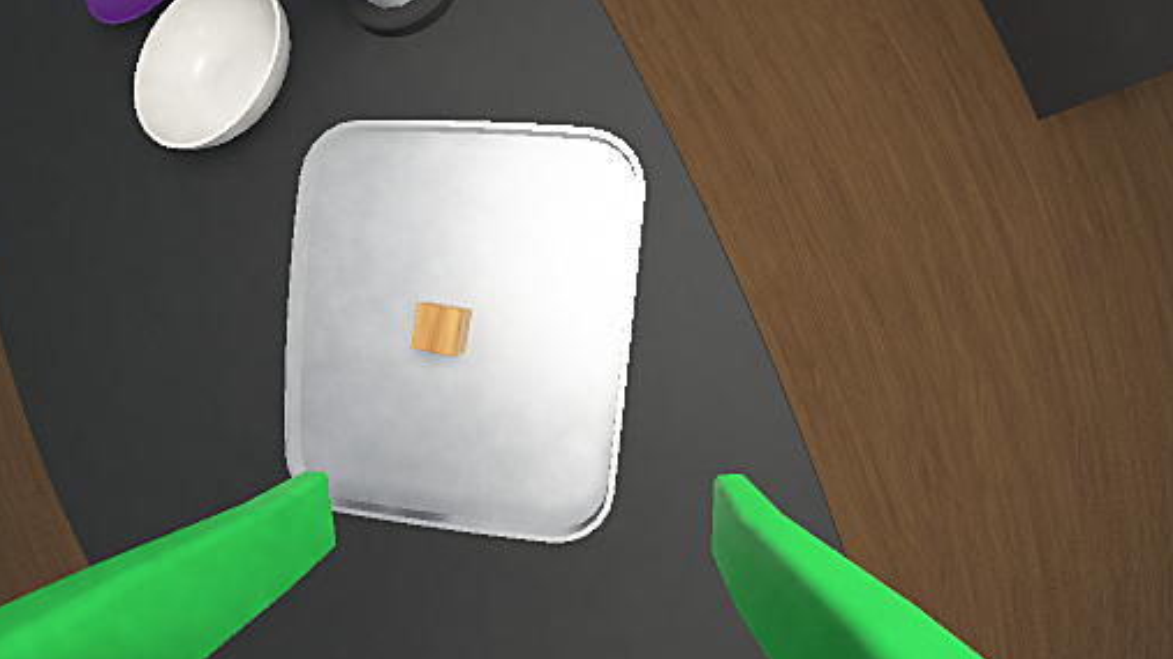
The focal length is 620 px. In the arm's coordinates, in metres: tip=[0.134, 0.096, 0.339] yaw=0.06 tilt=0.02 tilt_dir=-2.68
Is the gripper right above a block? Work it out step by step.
Block: pixel (440, 329)
Spot straight below the gripper: (578, 378)
Gap right in the picture: about -0.088 m
Gap up in the picture: about 0.036 m
Picture right, in the arm's axes = (cos(yaw), sin(yaw)) = (cos(0.06), sin(0.06)) = (0.998, 0.060)
Picture up, in the arm's axes = (-sin(yaw), cos(yaw)) = (-0.060, 0.998)
Move = gap right * picture right + gap up * picture up = -0.088 * (0.998, 0.060) + 0.036 * (-0.060, 0.998) = (-0.090, 0.031) m
Target = tip + move = (0.134, 0.096) + (-0.090, 0.031) = (0.044, 0.127) m
Length of the move = sqrt((-0.090)^2 + 0.031^2) = 0.095 m
Lined up (within 0.02 m)? 0.095 >= 0.02, so no
